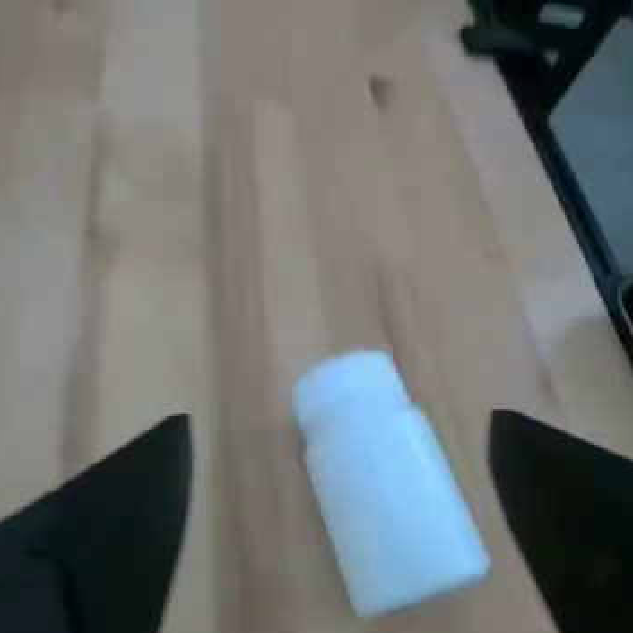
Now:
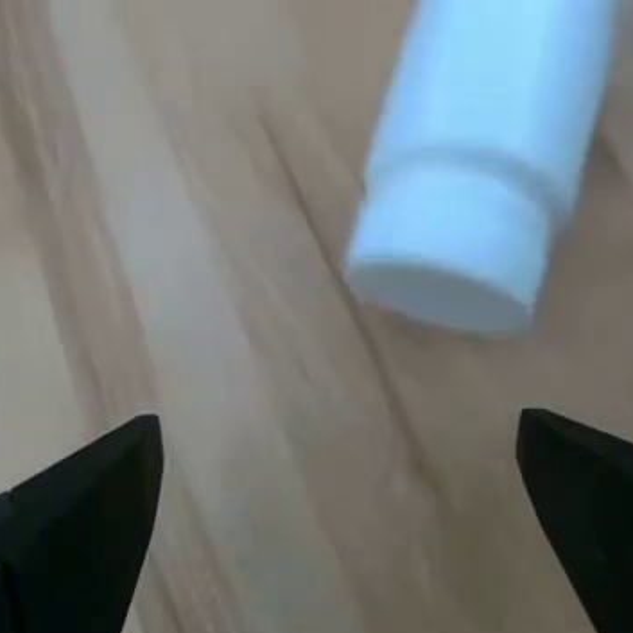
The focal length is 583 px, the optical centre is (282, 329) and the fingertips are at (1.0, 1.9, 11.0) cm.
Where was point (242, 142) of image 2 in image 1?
[362, 279]
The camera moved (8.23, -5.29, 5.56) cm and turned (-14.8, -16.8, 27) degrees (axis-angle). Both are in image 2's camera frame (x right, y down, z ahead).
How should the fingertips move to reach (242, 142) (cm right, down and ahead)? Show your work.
In image 1: (362, 279)
Lens distortion: small
With the camera's turn undone = (362, 279) rotated by (14.8, 16.8, -27) degrees = (479, 33)
Disparity in x = 479 - 242 = 237 px
Pixels from centre = 479 - 282 = 197 px
Depth = (focal length × move right - pixels from centre × move ahead) / disparity = (583 × 8.23 - 197 × 5.56) / 237 = (4798.09 - 1095.32) / 237 = 3702.77 / 237 = 15.6 cm
Right of the camera = (x - centre x) × depth / focal length = (242 - 282) × 15.6 / 583 = -1.1 cm
Down from the camera = (y - centre y) × depth / focal length = (142 - 329) × 15.6 / 583 = -5.0 cm
Offset = (right, down, depth) - fingertips = (-1.1, -5.0, 15.6) - (1.0, 1.9, 11.0) = (-2.1, -6.9, 4.6) cm
If I closed now, would that point be between the fingertips? no
